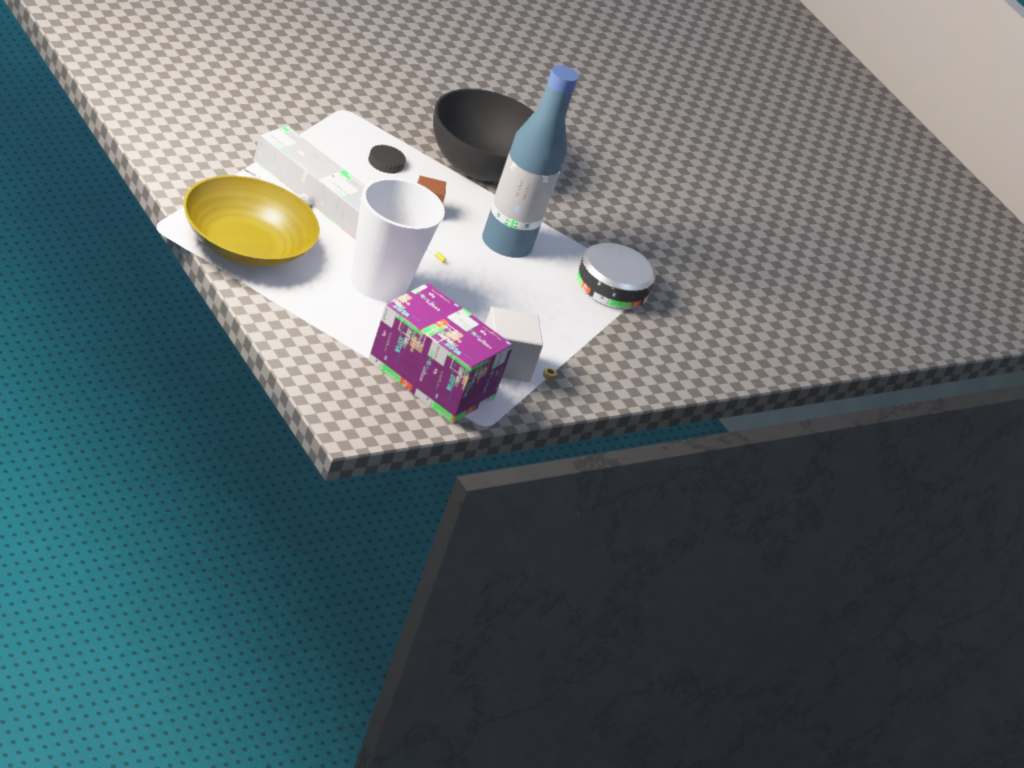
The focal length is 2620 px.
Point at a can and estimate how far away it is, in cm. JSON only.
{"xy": [615, 276], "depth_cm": 292.6}
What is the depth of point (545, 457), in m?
3.740
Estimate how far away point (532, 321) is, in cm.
278.1
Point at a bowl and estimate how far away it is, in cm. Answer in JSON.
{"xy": [478, 130], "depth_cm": 312.1}
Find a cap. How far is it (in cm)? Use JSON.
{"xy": [386, 159], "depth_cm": 302.5}
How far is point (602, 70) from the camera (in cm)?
335.2
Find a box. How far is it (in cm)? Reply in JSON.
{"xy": [440, 352], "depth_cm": 266.9}
